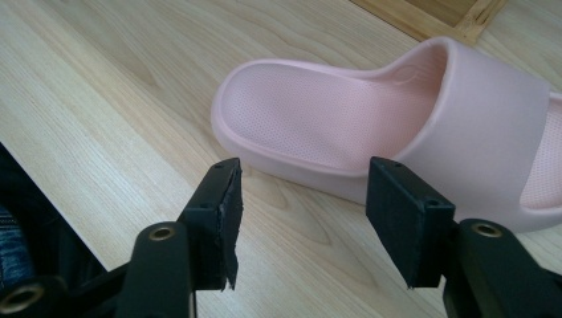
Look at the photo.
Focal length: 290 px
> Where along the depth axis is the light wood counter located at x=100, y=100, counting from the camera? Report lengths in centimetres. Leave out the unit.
24.7
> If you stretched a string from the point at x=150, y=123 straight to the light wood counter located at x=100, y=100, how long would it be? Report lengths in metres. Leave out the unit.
0.054
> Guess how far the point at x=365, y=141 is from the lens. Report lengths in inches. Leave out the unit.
7.6
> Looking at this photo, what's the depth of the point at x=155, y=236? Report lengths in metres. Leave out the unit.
0.068
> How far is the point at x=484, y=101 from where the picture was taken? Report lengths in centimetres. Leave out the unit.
14.7
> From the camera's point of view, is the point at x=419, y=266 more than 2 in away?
Yes
